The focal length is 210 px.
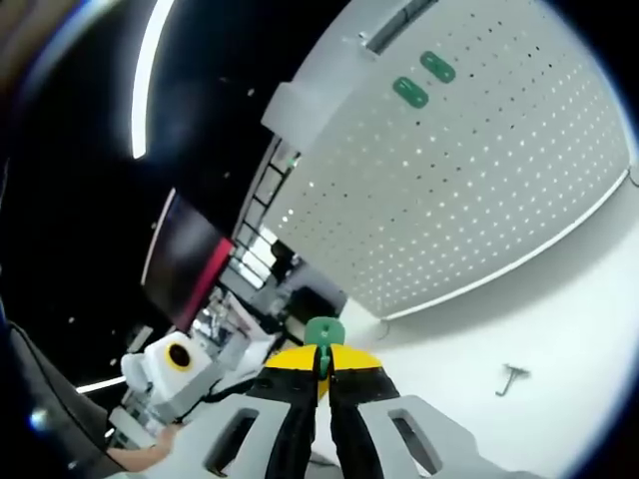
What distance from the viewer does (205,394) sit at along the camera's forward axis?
0.130 metres

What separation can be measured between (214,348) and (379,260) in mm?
4755

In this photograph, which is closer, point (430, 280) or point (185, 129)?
point (430, 280)

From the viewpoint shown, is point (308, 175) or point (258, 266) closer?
point (308, 175)

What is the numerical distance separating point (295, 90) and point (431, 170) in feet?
9.446

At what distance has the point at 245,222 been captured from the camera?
198.63 inches

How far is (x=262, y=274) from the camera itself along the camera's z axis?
16.943 ft

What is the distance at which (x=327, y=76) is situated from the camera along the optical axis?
2034mm

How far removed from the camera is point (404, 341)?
14.88 inches

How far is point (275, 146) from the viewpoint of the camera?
11.358 feet

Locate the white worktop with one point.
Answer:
(559, 299)

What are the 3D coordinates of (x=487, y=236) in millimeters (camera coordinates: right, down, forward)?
(249, -16, 250)

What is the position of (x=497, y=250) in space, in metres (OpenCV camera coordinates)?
(0.279, 0.007, 0.254)

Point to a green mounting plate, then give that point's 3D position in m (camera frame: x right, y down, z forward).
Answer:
(321,332), at (-0.001, 0.055, 0.127)

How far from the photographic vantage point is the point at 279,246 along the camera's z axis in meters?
3.051

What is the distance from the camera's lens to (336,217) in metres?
0.351

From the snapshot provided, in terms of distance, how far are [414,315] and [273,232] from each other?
0.355 meters

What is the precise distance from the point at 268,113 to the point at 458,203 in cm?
310.3
